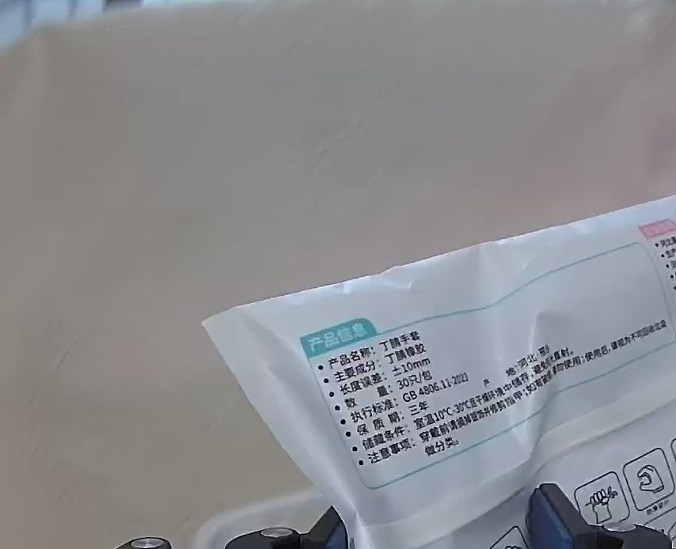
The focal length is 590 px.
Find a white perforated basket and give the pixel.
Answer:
(256,518)

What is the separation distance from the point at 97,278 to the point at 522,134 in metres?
0.376

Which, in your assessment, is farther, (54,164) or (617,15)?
(617,15)

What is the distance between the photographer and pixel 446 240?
48.4cm

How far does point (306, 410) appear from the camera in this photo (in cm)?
12.3

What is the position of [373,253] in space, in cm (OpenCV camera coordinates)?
(2.8, -1.7, 47.6)

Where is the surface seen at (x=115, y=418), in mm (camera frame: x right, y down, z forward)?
(-183, 109, 445)

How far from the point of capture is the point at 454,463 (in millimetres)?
123

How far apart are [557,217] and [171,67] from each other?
359 mm

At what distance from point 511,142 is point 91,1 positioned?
1.052m

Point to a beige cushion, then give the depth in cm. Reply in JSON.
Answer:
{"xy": [181, 222], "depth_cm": 45.8}

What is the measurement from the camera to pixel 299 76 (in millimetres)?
474

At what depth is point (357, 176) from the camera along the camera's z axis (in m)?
0.476

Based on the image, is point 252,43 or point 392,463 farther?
point 252,43

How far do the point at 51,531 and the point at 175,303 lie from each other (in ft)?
0.754

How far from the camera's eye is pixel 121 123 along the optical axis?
455 mm

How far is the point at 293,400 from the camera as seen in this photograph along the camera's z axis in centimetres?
12.3

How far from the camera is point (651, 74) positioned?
51.3 cm

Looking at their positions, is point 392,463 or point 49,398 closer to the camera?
point 392,463
